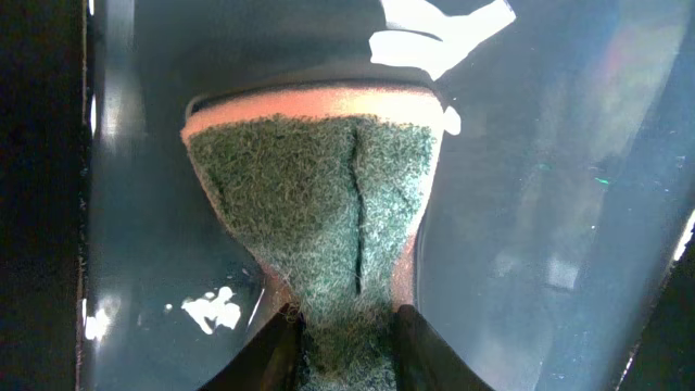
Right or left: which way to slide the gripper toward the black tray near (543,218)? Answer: right
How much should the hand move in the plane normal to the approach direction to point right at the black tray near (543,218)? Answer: 0.058 metres to the right and 0.021 metres up
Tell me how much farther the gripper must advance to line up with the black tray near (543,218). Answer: 0.020 metres
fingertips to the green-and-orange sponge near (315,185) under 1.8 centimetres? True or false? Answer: false
